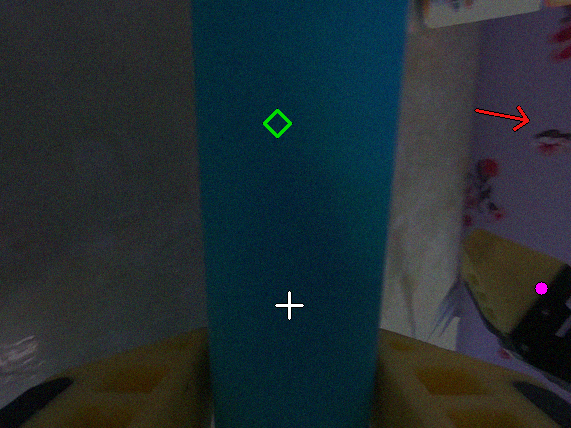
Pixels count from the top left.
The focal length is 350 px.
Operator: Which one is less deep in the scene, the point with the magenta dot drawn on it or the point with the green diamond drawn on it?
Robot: The point with the green diamond drawn on it.
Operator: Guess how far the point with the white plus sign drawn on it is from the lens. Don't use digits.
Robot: Seven centimetres.
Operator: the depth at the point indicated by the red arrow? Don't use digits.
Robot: Forty-nine centimetres.
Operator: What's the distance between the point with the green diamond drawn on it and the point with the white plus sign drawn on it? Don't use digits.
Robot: Four centimetres.
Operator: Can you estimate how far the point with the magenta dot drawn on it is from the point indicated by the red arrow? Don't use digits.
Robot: Thirty-seven centimetres.
